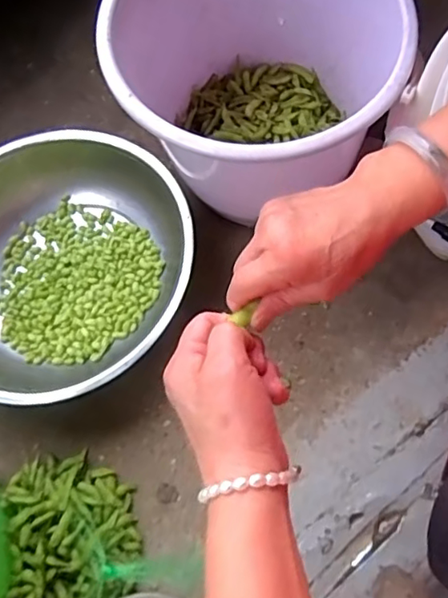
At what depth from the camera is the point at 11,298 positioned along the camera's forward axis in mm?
839

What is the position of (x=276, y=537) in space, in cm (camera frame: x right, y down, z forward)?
(2.8, 11.1, 29.7)

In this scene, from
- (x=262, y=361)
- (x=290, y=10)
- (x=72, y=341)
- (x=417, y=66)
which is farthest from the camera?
(x=72, y=341)

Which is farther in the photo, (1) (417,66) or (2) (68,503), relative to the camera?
(2) (68,503)

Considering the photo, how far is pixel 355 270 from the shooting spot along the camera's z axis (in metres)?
0.33

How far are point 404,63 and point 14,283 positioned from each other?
2.048ft

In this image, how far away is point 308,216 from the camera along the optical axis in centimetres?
32.9

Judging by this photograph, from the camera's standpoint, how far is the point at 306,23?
72.6 centimetres

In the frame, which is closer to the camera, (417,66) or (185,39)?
(417,66)

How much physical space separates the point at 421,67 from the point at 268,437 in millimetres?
442

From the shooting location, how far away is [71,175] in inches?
31.41

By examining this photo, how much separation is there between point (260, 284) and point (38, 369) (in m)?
0.54

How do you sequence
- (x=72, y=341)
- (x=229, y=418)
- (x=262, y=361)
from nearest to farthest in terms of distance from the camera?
(x=229, y=418)
(x=262, y=361)
(x=72, y=341)

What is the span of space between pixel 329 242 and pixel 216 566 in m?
0.17

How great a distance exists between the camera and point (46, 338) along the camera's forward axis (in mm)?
814

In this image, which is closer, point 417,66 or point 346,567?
point 417,66

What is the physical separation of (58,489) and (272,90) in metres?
0.61

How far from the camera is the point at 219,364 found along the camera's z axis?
0.31 m

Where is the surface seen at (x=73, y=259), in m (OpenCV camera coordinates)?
(-0.216, -0.069, 0.845)

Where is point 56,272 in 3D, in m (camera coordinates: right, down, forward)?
(-0.238, -0.049, 0.841)

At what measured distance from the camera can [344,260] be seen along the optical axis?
0.33 m

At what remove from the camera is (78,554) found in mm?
722

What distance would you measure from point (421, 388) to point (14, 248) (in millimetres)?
614
